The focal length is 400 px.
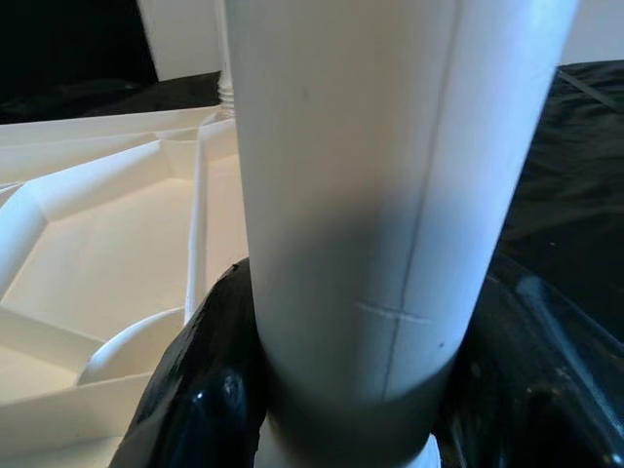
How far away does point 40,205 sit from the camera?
0.247m

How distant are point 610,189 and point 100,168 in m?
0.334

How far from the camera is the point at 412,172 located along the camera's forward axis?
5.0cm

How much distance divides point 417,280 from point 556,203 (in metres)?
0.237

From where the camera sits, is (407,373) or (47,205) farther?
(47,205)

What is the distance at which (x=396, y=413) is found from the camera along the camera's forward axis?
0.199 ft

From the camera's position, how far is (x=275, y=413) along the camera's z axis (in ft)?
0.222

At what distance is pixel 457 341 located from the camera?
59 mm

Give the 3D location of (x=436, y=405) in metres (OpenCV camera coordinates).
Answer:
(0.021, 0.029, 0.064)

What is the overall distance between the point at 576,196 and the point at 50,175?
0.334 m

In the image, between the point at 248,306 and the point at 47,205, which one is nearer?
the point at 248,306

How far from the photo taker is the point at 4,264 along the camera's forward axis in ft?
0.693

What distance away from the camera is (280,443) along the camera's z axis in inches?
2.75

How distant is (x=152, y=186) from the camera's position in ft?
0.909

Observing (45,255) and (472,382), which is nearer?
(472,382)

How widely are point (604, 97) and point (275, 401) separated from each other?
46.2cm

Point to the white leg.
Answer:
[390,175]

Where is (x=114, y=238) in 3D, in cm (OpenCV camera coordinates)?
(-11.8, 0.6, 23.5)
